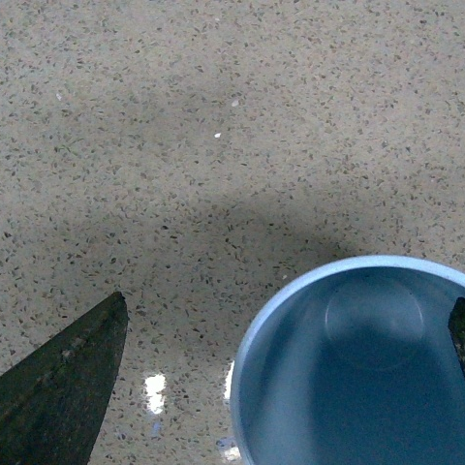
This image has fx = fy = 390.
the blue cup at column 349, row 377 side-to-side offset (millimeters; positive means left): -33
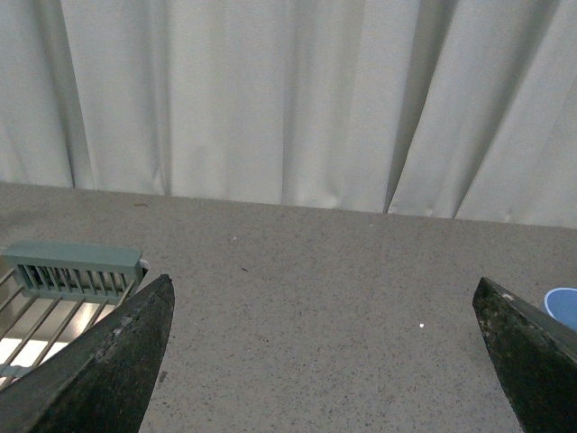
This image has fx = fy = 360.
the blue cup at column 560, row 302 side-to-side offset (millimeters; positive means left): -259
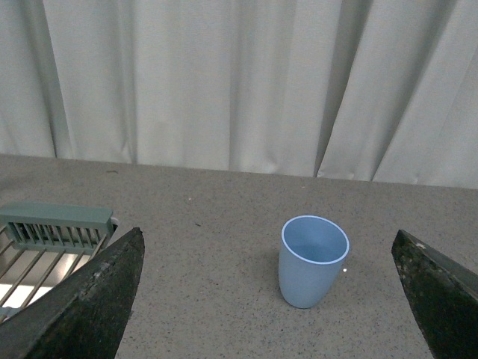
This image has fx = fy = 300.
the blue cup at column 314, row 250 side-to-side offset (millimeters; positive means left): -92
